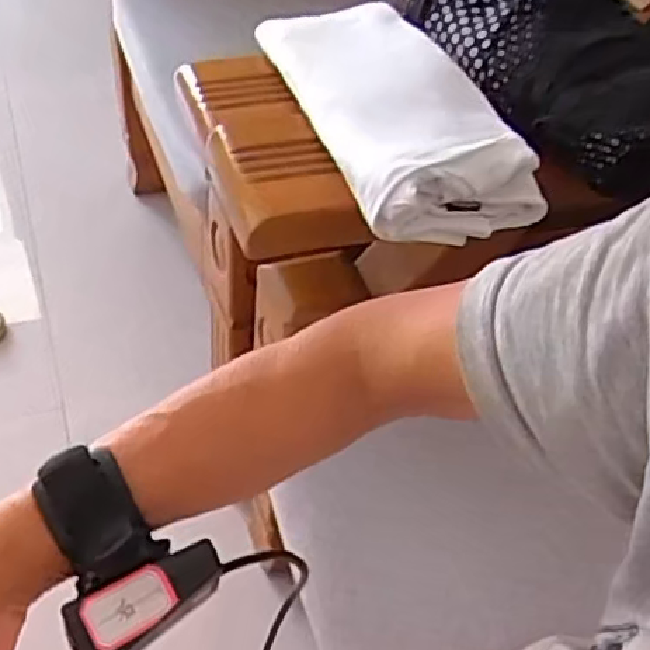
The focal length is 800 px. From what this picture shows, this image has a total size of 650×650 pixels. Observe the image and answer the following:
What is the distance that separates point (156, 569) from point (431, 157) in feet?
1.026

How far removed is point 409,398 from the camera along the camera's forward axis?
35.8 centimetres

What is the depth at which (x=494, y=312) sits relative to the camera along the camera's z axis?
0.963 ft

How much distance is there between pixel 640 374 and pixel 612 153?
35.3 cm

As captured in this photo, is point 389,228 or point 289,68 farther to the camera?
point 289,68

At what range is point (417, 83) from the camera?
23.28 inches

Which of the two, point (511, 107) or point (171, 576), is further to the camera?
point (511, 107)

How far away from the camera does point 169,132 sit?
32.99 inches

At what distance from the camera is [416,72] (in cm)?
60.5

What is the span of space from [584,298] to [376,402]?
0.121 meters

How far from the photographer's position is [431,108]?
22.60 inches

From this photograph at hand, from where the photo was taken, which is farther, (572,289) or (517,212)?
(517,212)

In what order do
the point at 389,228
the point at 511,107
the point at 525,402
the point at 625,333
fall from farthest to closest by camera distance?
the point at 511,107 > the point at 389,228 > the point at 525,402 > the point at 625,333

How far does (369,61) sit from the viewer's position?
0.606 meters

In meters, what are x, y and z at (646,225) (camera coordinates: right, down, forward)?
(0.102, -0.032, 0.256)

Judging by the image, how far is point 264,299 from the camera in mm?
677

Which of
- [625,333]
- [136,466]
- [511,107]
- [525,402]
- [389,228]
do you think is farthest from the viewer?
[511,107]

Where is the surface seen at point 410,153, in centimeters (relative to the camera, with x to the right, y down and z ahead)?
(5.6, -11.2, 52.5)

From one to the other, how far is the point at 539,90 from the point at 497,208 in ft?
0.373

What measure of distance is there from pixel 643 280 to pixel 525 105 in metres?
0.397

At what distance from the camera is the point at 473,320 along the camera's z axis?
0.972 feet

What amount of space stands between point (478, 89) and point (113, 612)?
46.3 centimetres

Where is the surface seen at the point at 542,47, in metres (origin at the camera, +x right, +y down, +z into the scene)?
(0.169, -0.216, 0.627)
